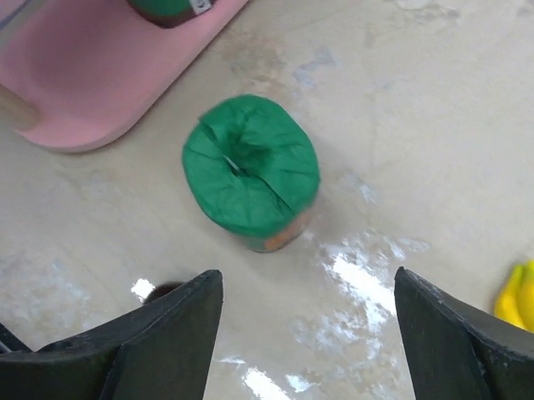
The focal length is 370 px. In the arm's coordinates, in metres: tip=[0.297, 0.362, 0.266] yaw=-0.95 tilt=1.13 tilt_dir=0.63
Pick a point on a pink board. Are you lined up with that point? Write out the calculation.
Pink board: pixel (93, 65)
Spot straight below the gripper: (314, 310)
Offset right in the picture ≈ -0.249 m
Offset up in the picture ≈ 0.267 m
Picture right, in the arm's axes = (cos(yaw), sin(yaw)) = (cos(-0.95), sin(-0.95)) = (0.582, -0.813)
Picture up, in the arm's axes = (-sin(yaw), cos(yaw)) = (0.813, 0.582)
Move = offset right × picture right + offset up × picture up = -0.249 × (0.582, -0.813) + 0.267 × (0.813, 0.582) = (0.072, 0.358) m
Goal = tip + move = (0.297, 0.362) + (0.072, 0.358) = (0.369, 0.720) m
Distance to move = √(0.072² + 0.358²) = 0.365 m
Lined up (within 0.02 m)? 0.365 ≥ 0.02, so no
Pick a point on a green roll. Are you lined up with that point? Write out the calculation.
Green roll: pixel (251, 167)
Spot straight below the gripper: (314, 310)
Offset right in the picture ≈ -0.050 m
Offset up in the picture ≈ 0.108 m
Picture right, in the arm's axes = (cos(yaw), sin(yaw)) = (cos(-0.95), sin(-0.95)) = (0.582, -0.813)
Picture up, in the arm's axes = (-sin(yaw), cos(yaw)) = (0.813, 0.582)
Move = offset right × picture right + offset up × picture up = -0.050 × (0.582, -0.813) + 0.108 × (0.813, 0.582) = (0.059, 0.104) m
Goal = tip + move = (0.297, 0.362) + (0.059, 0.104) = (0.356, 0.466) m
Distance to move = √(0.059² + 0.104²) = 0.120 m
Lined up (within 0.02 m)? 0.120 ≥ 0.02, so no
